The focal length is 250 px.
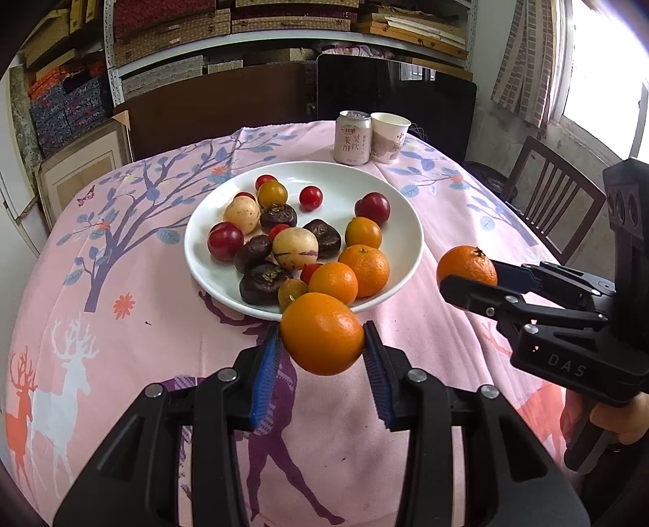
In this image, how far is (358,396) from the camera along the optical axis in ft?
0.568

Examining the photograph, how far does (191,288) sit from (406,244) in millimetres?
229

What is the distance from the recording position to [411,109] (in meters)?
1.018

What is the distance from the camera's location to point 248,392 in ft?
0.238

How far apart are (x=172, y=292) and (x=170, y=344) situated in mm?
59

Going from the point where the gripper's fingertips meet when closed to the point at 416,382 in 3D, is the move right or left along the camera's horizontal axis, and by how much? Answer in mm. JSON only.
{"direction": "right", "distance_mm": 32}

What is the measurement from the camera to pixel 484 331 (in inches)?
8.08

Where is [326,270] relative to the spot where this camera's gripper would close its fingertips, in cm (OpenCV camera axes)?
(0.4, -3.3, 4.7)

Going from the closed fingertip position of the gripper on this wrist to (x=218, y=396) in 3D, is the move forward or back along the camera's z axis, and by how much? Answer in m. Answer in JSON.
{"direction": "back", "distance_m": 0.065}

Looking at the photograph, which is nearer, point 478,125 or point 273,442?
point 273,442

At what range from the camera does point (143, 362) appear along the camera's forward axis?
17.4cm

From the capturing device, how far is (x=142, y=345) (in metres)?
0.184

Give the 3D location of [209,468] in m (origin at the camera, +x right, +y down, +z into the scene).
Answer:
(-0.026, 0.047, 0.040)

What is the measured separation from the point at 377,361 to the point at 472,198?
0.371 metres

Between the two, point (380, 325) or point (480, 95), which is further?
point (480, 95)

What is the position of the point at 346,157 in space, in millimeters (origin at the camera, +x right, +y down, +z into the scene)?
(44, -190, 401)

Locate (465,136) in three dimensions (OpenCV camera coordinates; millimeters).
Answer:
(870, -786, 1173)

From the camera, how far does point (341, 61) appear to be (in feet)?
2.585

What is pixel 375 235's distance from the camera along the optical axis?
23.9 cm

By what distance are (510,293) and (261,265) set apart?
19.0cm

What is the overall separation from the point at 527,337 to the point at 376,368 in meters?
0.066

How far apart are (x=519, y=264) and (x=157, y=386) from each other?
1.278ft

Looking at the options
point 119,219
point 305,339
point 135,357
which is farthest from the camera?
point 119,219

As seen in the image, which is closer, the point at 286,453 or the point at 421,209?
the point at 286,453

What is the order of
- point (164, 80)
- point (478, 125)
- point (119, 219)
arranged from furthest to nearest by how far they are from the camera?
point (478, 125)
point (164, 80)
point (119, 219)

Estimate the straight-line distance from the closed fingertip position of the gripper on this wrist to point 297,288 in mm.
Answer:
61

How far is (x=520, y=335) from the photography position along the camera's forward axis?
0.258 ft
